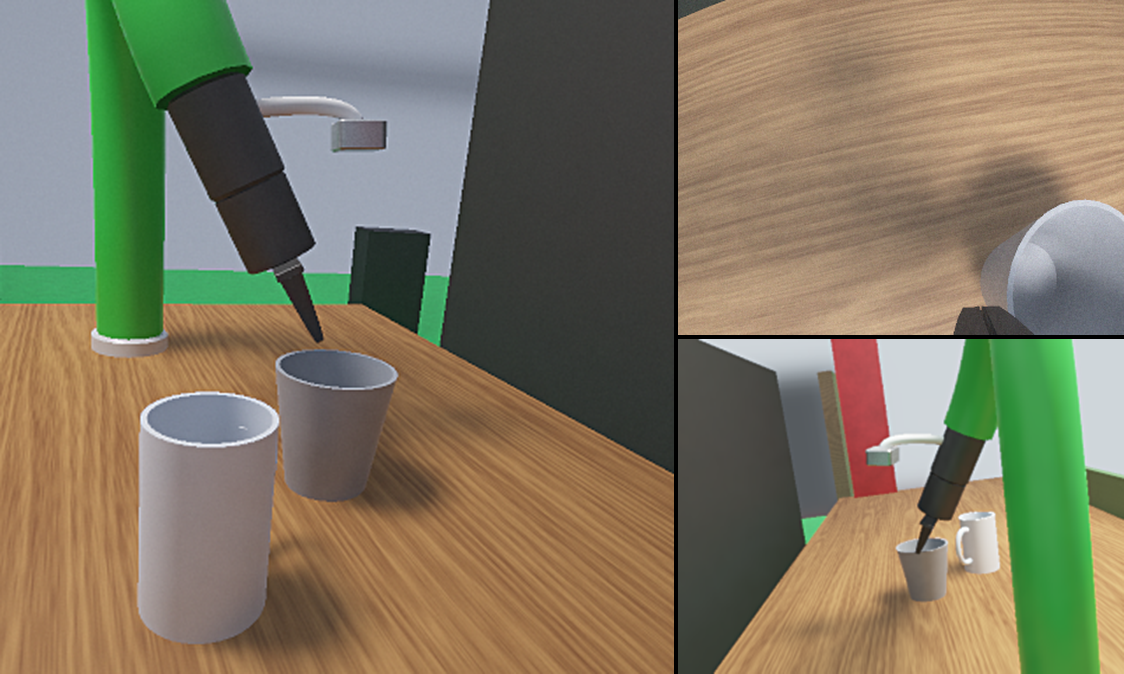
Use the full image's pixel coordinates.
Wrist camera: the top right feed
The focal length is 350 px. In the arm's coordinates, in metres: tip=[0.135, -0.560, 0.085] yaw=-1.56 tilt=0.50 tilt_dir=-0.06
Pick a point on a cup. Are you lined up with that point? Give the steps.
Cup: at (1074, 283)
Going straight down, the gripper lands at: (942, 291)
Error right in the image ≈ 0.092 m
Error up in the image ≈ 0.003 m
Image right, in the arm's axes = (cos(yaw), sin(yaw)) = (cos(-1.56), sin(-1.56)) = (0.011, -1.000)
Image up, in the arm's axes = (-sin(yaw), cos(yaw)) = (1.000, 0.011)
Move = error right * image right + error up * image up = 0.092 * (0.011, -1.000) + 0.003 * (1.000, 0.011) = (0.004, -0.092) m
Target = tip + move = (0.135, -0.560) + (0.004, -0.092) = (0.139, -0.652) m
Distance to move = sqrt(0.004^2 + (-0.092)^2) = 0.092 m
Lined up (within 0.02 m)? 0.092 >= 0.02, so no
